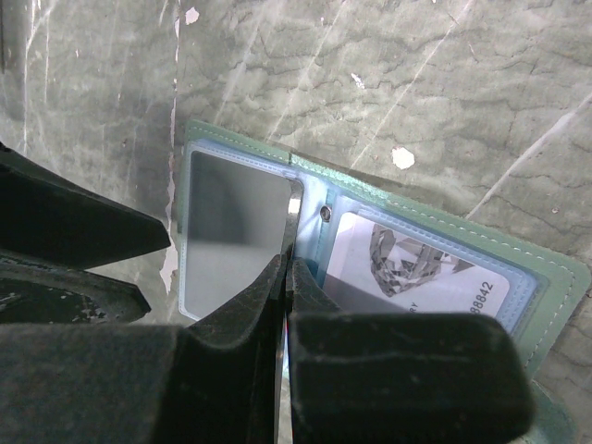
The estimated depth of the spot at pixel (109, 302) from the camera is 126 mm.
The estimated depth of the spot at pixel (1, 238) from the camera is 159 mm.
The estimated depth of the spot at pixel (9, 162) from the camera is 152 mm.
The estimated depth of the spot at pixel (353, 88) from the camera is 122 mm.
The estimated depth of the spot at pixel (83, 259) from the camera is 170 mm.
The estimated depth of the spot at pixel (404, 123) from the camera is 115 mm.
